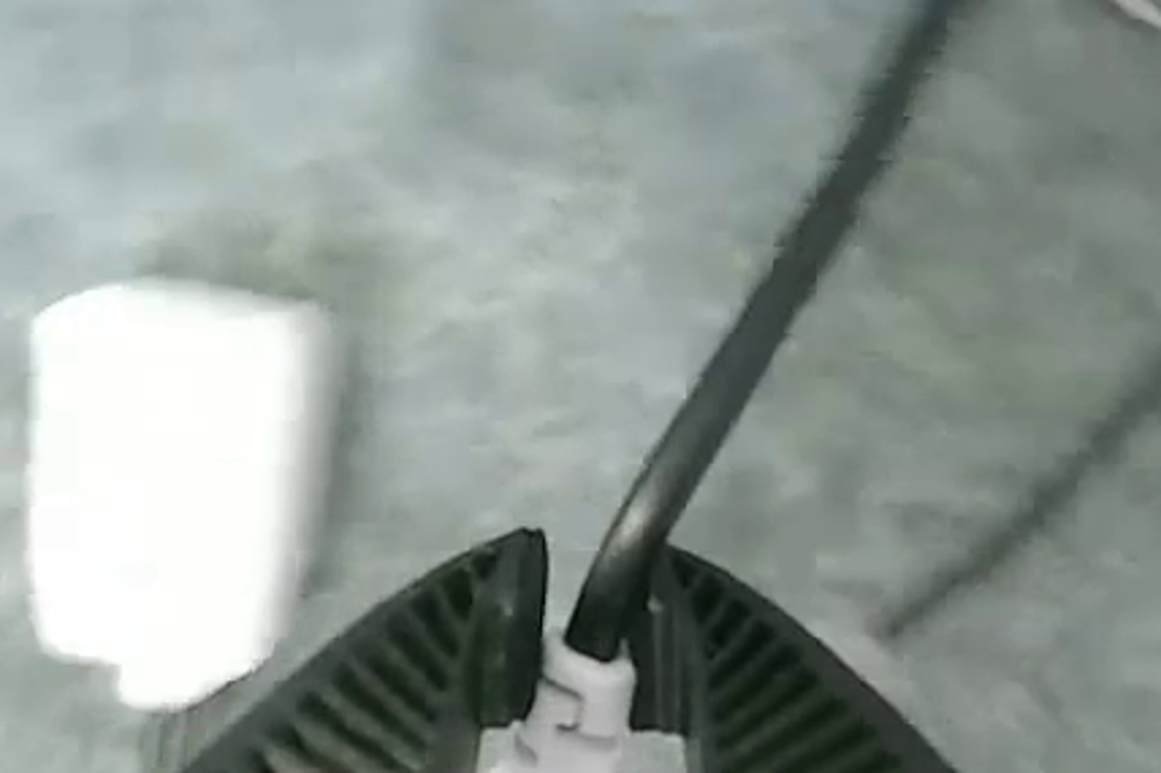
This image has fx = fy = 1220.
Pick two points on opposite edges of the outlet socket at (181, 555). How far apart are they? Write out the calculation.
Real size ≈ 6.1 cm
Endpoints: (178, 709), (187, 284)
Apparent size = √((187 - 178)² + (709 - 284)²) = 425 px
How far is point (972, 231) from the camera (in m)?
0.168
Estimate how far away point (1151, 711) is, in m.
0.181
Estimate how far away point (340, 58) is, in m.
0.164
